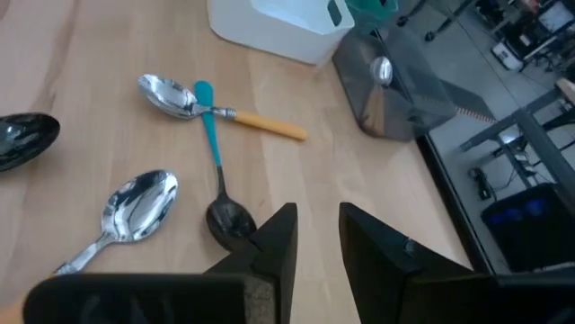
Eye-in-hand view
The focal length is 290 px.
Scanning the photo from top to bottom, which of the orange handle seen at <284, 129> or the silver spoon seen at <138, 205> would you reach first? the orange handle
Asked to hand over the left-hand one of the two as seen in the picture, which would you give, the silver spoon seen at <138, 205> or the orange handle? the silver spoon
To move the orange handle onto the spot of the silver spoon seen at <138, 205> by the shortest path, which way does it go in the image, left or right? left
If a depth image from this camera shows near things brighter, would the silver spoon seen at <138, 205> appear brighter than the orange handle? yes
